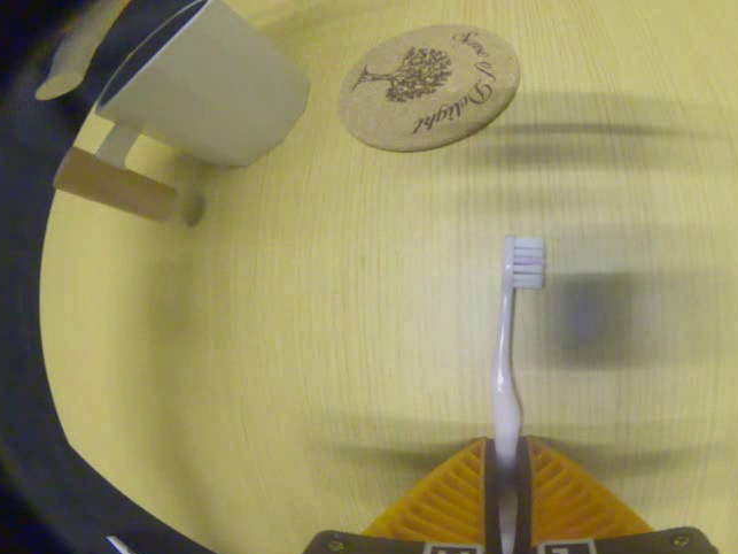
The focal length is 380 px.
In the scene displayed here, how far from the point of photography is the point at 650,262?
0.430 ft

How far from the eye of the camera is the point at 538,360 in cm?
14.4

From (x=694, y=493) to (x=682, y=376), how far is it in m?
0.08

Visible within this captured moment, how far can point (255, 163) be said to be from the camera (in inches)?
8.81

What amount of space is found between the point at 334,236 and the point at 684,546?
19.5cm

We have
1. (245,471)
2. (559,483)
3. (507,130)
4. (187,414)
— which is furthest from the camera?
(187,414)

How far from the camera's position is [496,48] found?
0.566 ft

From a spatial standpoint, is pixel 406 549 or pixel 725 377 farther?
pixel 725 377

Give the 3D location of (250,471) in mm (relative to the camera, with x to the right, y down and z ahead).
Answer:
(-87, 132, 205)

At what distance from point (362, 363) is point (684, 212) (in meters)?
0.17

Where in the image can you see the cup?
(212, 83)

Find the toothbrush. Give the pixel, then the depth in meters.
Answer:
[507, 400], 0.143 meters

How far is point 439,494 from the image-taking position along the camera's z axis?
99mm

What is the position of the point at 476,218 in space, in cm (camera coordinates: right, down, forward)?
(4.7, -3.1, 16.4)

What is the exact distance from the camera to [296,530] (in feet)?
0.62

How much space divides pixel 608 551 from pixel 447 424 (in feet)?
0.35

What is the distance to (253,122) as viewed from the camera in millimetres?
191

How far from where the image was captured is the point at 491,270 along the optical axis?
0.16 meters

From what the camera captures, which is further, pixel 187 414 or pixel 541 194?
pixel 187 414
